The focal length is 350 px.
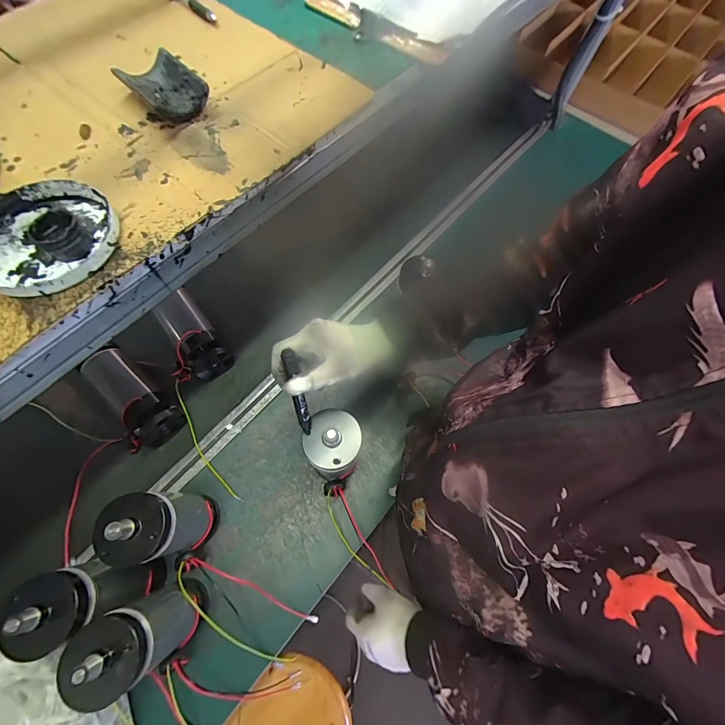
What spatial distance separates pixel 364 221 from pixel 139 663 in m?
1.052

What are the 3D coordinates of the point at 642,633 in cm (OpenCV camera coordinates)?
(13.1, 12.7, 16.2)

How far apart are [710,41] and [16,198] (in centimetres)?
179.4

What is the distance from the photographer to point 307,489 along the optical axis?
2.068 feet

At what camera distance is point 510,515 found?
23.1 cm

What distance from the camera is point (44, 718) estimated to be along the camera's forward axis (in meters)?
0.411

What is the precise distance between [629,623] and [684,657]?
0.024 m

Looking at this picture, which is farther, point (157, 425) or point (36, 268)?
point (157, 425)

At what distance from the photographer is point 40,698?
42.5 centimetres

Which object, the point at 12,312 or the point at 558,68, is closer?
the point at 12,312

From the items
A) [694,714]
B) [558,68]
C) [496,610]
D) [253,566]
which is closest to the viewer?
[694,714]

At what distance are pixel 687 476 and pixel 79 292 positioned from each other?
16.89 inches

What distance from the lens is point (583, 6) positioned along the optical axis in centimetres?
102.0

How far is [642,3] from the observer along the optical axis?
110.3 centimetres

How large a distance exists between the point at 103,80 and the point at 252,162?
248 millimetres

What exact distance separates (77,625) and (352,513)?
0.381 meters

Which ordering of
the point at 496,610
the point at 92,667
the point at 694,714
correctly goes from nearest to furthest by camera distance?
the point at 694,714 → the point at 496,610 → the point at 92,667

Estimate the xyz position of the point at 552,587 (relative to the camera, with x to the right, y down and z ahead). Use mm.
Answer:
(119, 141, 218)

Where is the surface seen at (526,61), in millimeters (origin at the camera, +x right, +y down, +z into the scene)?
(520, -954, 1099)

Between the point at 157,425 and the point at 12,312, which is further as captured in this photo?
the point at 157,425

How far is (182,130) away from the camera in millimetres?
391

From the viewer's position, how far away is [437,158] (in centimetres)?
113.7

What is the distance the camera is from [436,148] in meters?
1.108
